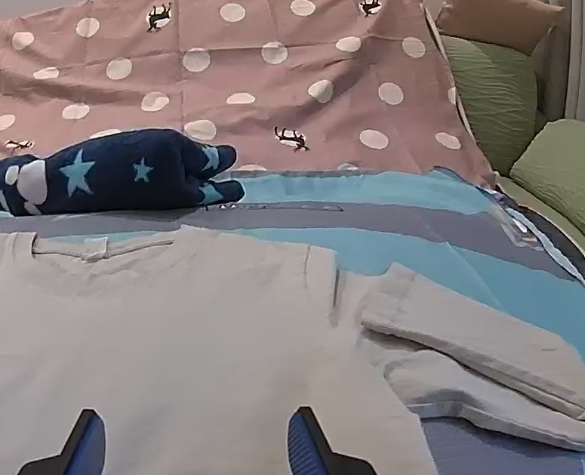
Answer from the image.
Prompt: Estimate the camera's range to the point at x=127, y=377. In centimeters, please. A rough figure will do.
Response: 26 centimeters

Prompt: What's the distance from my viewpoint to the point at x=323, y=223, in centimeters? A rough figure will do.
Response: 50 centimeters

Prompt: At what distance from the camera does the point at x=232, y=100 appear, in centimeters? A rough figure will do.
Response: 106 centimeters

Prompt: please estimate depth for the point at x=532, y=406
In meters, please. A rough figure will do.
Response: 0.26 meters

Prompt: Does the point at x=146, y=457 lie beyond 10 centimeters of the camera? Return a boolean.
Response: true

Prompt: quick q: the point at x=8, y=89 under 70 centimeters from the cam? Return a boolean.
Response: false

